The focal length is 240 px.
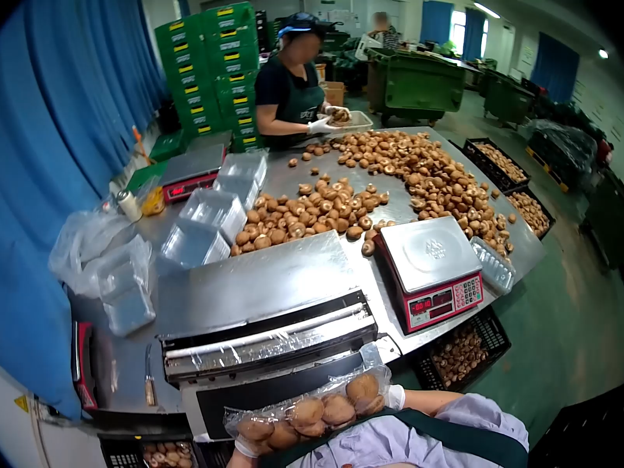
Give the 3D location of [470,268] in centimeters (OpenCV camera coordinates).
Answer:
(47.6, 9.8, 60.0)

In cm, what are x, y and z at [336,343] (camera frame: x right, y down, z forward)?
(5.3, 23.2, 47.1)

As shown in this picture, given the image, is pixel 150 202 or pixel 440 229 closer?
pixel 440 229

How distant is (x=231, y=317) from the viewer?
493 mm

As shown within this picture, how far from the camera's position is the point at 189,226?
658 millimetres

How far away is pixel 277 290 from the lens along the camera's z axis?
0.537 metres

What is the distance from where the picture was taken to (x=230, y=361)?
16.50 inches

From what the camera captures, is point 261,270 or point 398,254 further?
point 398,254

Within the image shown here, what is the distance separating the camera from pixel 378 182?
967 mm

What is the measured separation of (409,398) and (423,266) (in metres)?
0.384

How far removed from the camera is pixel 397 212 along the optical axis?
87.2cm

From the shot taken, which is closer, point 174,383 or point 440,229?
point 174,383

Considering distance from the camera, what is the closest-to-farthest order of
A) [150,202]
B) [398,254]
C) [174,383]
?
[174,383], [398,254], [150,202]

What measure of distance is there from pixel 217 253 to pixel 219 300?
185mm

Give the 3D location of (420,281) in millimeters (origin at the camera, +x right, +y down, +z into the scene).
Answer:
(294, 125, 595)

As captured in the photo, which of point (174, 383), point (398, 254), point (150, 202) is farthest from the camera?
point (150, 202)

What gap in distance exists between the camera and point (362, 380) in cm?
27.1

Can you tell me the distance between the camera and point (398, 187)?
3.112 feet

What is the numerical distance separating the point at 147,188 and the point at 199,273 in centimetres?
58.0

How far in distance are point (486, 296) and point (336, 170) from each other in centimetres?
79.8

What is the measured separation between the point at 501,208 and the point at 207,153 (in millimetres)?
1414

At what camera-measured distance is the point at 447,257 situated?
624mm

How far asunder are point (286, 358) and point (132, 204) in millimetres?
909
